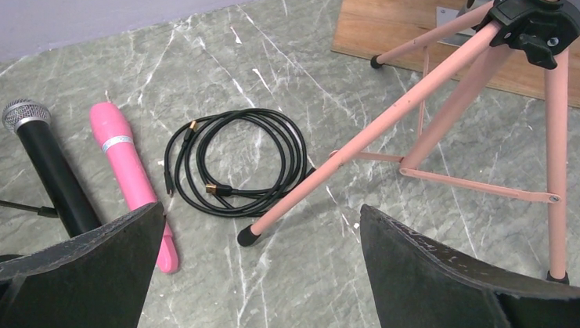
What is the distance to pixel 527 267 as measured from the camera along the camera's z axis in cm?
41.2

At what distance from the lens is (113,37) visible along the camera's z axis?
1.776 feet

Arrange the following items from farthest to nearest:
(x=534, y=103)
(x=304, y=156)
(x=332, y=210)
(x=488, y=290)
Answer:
(x=534, y=103), (x=304, y=156), (x=332, y=210), (x=488, y=290)

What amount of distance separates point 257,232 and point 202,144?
5.98 inches

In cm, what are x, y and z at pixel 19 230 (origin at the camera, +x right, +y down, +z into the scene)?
(-31.4, 7.7, 37.2)

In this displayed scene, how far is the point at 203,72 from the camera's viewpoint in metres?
0.521

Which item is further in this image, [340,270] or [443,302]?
[340,270]

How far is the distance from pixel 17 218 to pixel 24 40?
0.939 feet

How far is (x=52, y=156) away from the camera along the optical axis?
38.7 centimetres

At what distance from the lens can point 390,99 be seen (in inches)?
20.79

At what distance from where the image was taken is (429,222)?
42.9 centimetres

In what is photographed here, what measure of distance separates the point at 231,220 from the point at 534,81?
1.734 feet

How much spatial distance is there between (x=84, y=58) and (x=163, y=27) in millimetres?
135

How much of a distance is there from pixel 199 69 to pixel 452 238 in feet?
1.406

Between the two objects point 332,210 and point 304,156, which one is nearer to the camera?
point 332,210

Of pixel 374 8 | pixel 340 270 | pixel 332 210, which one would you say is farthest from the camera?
pixel 374 8

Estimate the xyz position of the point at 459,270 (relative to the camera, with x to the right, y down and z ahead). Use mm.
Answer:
(39, 25, 79)

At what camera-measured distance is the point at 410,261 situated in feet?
0.313

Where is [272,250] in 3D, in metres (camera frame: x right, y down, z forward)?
(-0.020, 0.101, 0.392)

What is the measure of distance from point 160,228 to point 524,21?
25.4 centimetres

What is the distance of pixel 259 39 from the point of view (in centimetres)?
56.9

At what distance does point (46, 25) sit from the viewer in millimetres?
491

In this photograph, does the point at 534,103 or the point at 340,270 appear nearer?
the point at 340,270
